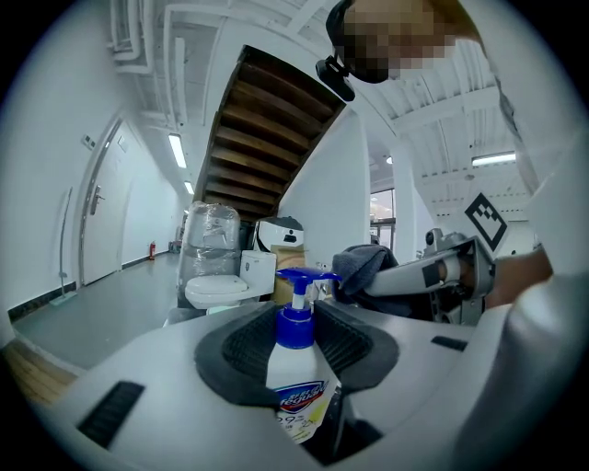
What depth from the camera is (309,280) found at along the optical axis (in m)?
0.099

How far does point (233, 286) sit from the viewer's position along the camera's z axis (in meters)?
0.898

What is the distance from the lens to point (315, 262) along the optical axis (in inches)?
60.73

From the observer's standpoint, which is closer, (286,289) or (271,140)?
(286,289)

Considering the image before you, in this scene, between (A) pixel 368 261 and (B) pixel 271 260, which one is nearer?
(A) pixel 368 261

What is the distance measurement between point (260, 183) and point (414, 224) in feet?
7.153

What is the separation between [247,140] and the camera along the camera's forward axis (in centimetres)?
144.3

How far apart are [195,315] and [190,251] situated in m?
1.013

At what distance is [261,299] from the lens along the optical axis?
1198mm

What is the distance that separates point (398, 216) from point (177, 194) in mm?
5402

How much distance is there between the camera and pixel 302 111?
133.0 centimetres

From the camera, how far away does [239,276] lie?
122.7 cm

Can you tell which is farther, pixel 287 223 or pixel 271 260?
pixel 287 223

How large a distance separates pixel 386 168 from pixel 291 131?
2.937 meters

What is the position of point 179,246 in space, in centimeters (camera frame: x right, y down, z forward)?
(-379.7, 39.9, 376.6)

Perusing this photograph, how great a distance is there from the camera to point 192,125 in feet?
4.972

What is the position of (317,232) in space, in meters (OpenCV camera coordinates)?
(0.254, -0.019, 1.591)
